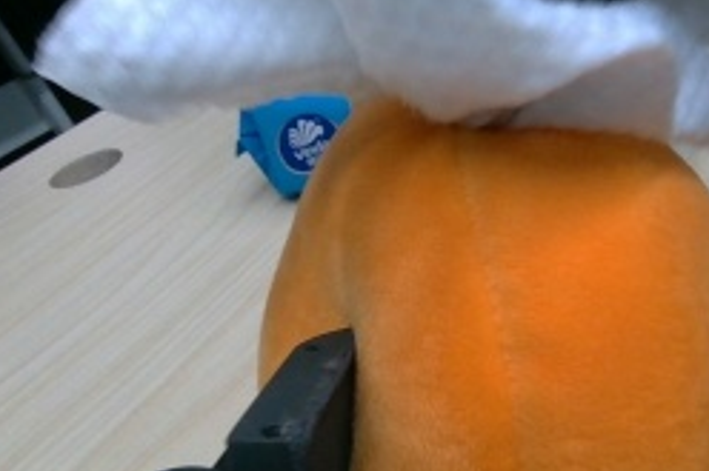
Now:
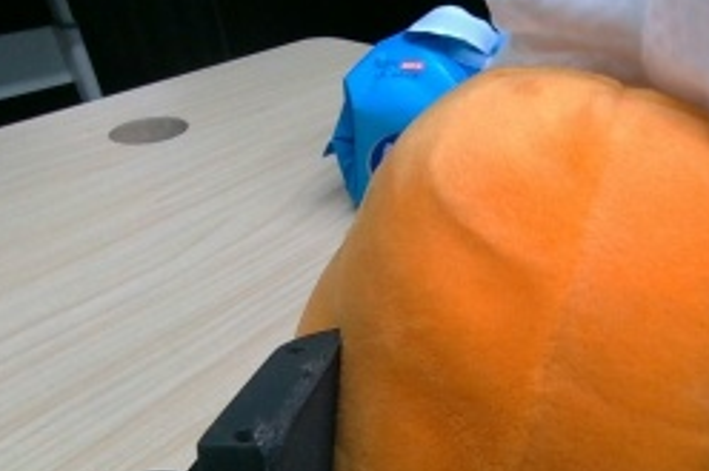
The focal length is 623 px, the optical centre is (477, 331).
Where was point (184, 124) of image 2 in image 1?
[119, 153]
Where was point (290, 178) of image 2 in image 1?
[221, 184]
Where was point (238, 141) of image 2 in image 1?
[170, 158]
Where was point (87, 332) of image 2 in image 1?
[44, 382]
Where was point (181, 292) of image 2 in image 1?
[126, 323]
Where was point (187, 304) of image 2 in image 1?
[132, 333]
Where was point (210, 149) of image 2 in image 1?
[144, 173]
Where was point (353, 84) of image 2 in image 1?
hidden
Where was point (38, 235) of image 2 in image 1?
out of view
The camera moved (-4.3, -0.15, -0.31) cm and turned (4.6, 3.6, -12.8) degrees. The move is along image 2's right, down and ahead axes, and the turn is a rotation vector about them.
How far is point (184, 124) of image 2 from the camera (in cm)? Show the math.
Same point in image 1: (119, 153)
Lens distortion: small
Corrected for the turn = (119, 153) rotated by (-4.6, -3.6, 12.8) degrees = (119, 121)
Shift in x = 119 - 184 = -65 px
Pixels from centre = 119 - 477 = -358 px
Depth = (focal length × move right - pixels from centre × move ahead) / shift = (623 × (-4.3) - (-358) × (-0.31)) / (-65) = (-2678.9 - 110.98) / (-65) = -2789.88 / (-65) = 42.9 cm
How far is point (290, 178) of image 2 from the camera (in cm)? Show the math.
Same point in image 1: (221, 184)
Lens distortion: small
Corrected for the turn = (221, 184) rotated by (-4.6, -3.6, 12.8) degrees = (214, 175)
Shift in x = 214 - 290 = -76 px
Pixels from centre = 214 - 477 = -263 px
Depth = (focal length × move right - pixels from centre × move ahead) / shift = (623 × (-4.3) - (-263) × (-0.31)) / (-76) = (-2678.9 - 81.53) / (-76) = -2760.43 / (-76) = 36.3 cm
